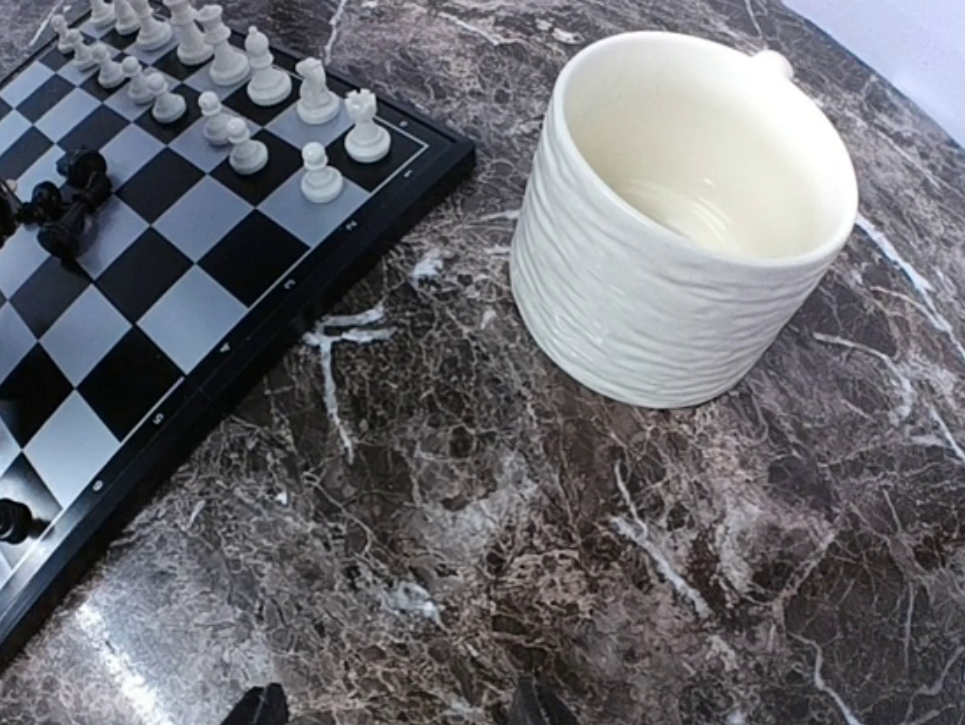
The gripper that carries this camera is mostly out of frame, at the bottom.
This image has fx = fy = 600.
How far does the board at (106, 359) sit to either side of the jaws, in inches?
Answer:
Roughly 4.2 in left.
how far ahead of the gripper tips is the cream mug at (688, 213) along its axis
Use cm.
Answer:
About 14.8 cm along the axis.
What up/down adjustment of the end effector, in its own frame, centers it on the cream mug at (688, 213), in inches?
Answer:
Shift 2.6 in up.
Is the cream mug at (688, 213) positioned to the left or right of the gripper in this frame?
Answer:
The answer is right.
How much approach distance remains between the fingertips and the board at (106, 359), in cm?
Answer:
12.8 cm along the approach axis.
